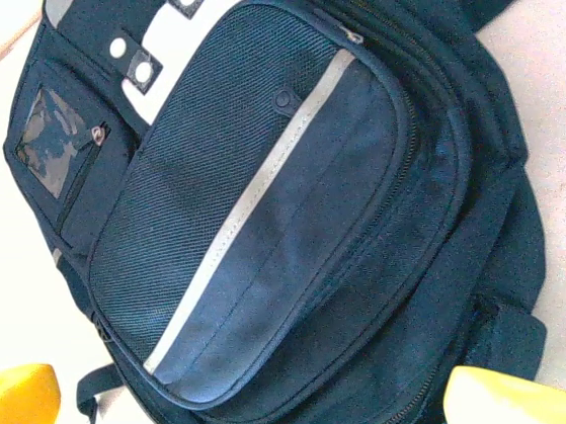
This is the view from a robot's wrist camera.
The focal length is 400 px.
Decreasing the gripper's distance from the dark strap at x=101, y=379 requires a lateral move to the left.
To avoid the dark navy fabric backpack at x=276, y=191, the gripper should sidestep left.
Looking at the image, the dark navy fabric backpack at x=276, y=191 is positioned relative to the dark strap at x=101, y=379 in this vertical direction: up.
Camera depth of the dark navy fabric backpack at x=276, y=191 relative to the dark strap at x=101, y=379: closer.
